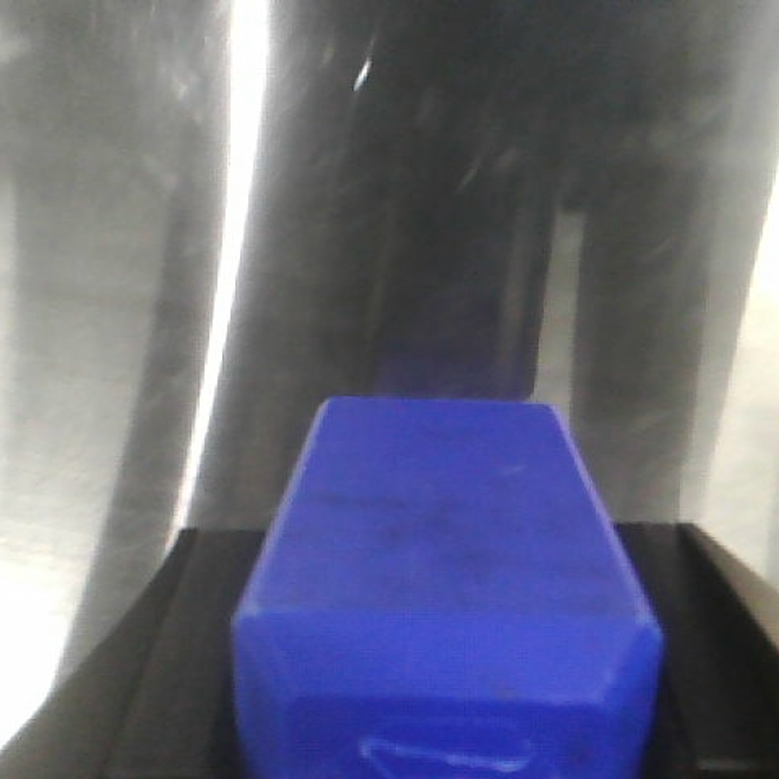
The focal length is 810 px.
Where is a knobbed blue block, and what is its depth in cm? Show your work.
Location: (443, 620)
Endpoints: (247, 588), (640, 588)
Apparent span = 640 - 247 = 393 px
Physical span ≈ 3.6 cm
Depth = focal length · physical span / apparent span = 810 · 3.6 / 393 = 7.4 cm
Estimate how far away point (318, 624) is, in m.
0.070
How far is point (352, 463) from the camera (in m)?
0.104
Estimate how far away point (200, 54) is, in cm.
16.3
